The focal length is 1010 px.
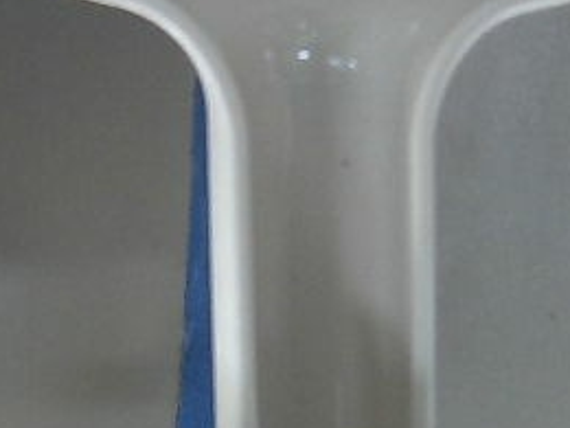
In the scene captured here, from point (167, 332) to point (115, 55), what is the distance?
0.069 meters

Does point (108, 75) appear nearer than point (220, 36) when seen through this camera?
No

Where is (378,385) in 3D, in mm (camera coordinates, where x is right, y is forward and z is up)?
(13, 139, -24)

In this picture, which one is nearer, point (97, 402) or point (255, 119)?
point (255, 119)

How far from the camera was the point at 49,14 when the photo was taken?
23.4 centimetres

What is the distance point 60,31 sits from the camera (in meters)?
0.236

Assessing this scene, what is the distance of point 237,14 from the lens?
0.455ft

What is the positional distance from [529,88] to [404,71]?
0.136 m

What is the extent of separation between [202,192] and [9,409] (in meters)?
0.073

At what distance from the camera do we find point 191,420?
262 mm

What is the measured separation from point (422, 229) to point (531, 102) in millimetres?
139

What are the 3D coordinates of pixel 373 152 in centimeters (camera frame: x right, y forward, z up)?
(1.2, 14.0, 0.8)

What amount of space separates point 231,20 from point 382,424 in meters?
0.058

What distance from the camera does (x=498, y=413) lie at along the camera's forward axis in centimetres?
28.1

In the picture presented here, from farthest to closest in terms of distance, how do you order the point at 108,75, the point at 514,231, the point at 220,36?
the point at 514,231
the point at 108,75
the point at 220,36

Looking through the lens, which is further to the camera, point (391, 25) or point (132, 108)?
point (132, 108)

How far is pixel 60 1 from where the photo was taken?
234 millimetres

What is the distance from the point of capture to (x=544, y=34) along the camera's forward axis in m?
0.265

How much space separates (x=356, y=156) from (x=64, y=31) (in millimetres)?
118

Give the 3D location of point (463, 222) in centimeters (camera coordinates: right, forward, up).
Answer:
(4.7, 26.8, -0.3)

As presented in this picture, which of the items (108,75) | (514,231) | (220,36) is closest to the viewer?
(220,36)

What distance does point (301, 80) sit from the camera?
0.140m

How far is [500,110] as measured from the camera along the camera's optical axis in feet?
0.873
